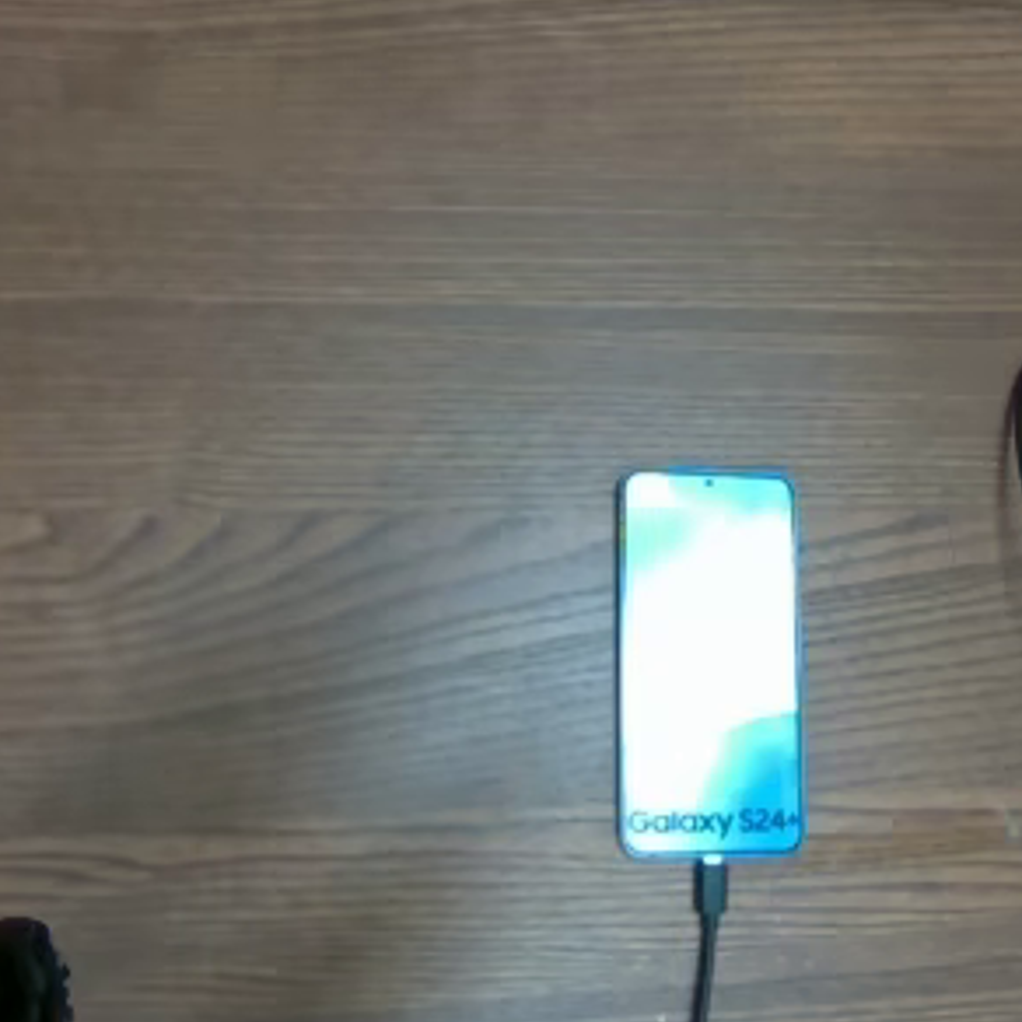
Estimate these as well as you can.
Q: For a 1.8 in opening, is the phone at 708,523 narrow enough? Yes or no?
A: No.
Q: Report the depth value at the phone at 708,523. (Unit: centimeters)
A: 47.9 cm.
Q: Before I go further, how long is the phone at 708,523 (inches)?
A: 6.1 in.
